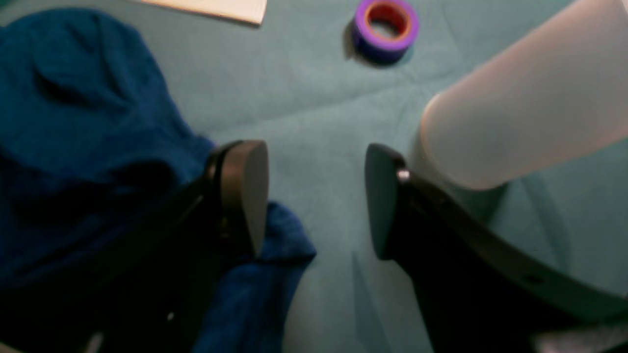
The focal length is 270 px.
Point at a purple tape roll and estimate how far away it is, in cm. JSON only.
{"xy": [382, 49], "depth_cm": 19.3}
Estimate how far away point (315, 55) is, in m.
0.20
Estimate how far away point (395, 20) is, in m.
0.20
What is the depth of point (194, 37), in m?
0.19
